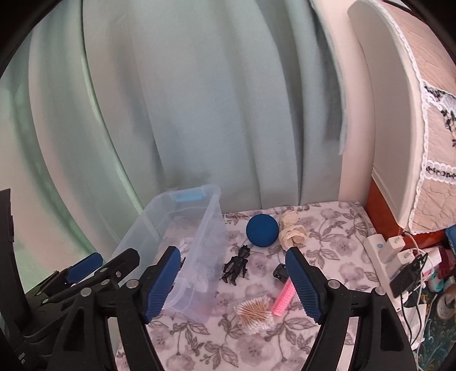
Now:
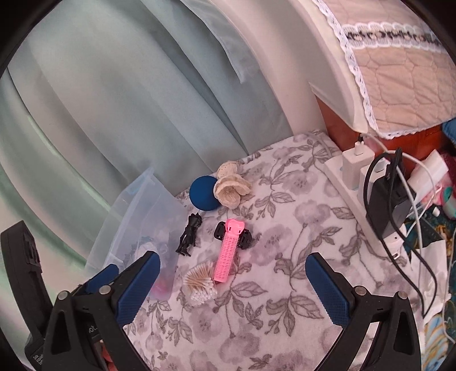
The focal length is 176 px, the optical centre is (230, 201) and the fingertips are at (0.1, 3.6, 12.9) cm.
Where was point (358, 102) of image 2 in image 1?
[409, 209]
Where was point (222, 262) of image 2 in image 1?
[284, 300]
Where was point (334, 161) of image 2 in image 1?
[374, 238]
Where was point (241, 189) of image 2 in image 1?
[301, 239]
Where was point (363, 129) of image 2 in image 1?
[403, 225]
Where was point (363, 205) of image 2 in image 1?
[389, 276]
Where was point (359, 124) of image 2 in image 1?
[402, 221]
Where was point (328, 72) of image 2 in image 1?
[400, 181]
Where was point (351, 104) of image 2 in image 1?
[404, 208]
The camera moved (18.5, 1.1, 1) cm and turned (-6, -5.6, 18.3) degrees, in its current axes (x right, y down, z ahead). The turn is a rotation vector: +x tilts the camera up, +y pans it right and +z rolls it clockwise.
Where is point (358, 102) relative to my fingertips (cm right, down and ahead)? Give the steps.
In image 1: (409, 209)
Lens distortion: too large to triangulate
Estimated depth ≈ 15.4 cm
Right of the camera ≈ 16.4 cm
Down from the camera ≈ -12.7 cm
From the fingertips = (right, down, depth) − fingertips = (16.4, -12.7, 15.4) − (0.1, 3.6, 12.9) = (16.3, -16.3, 2.5) cm
Would the fingertips close on that exact spot? no
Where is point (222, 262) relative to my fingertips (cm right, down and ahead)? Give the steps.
In image 1: (284, 300)
Lens distortion: too large to triangulate
Estimated depth ≈ 26.3 cm
Right of the camera ≈ -1.4 cm
Down from the camera ≈ 9.6 cm
From the fingertips = (right, down, depth) − fingertips = (-1.4, 9.6, 26.3) − (0.1, 3.6, 12.9) = (-1.5, 6.0, 13.4) cm
Would the fingertips close on that exact spot? no
